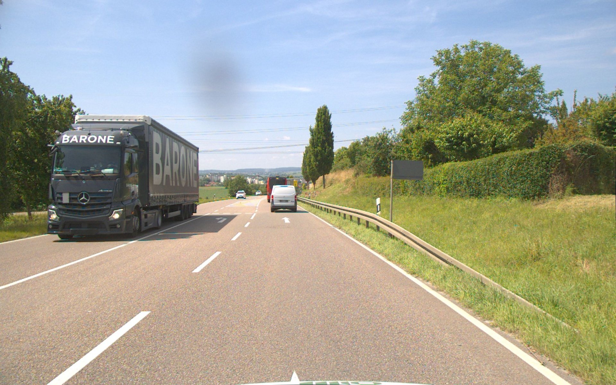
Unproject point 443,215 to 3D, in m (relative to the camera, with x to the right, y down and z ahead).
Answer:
(4.51, 0.86, 17.89)

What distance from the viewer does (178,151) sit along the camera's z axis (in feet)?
81.4

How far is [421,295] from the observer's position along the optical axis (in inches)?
302

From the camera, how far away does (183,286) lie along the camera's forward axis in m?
8.43

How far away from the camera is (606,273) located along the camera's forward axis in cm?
760

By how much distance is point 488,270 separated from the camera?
27.7ft

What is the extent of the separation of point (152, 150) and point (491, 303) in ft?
51.5

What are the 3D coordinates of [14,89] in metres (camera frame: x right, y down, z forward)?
(-13.05, -4.17, 22.61)

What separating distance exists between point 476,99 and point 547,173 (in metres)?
27.9

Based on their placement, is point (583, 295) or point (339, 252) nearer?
point (583, 295)

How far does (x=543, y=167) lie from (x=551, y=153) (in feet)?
1.48

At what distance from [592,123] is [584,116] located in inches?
16.7

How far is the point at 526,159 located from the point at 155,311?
13.2 metres

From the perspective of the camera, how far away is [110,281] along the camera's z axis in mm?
8752

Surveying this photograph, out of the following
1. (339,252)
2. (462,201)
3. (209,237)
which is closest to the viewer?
(339,252)

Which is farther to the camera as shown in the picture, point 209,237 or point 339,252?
point 209,237

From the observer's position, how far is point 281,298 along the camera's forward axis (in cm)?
734

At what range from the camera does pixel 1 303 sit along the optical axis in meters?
7.12

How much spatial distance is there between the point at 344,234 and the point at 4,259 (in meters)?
10.5

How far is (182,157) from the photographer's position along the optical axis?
2572 cm

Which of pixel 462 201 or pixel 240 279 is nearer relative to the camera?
pixel 240 279

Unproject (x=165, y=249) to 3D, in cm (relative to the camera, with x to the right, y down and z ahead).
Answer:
(-383, 150, 1346)

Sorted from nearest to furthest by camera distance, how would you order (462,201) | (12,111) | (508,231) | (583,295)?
(583,295)
(508,231)
(462,201)
(12,111)
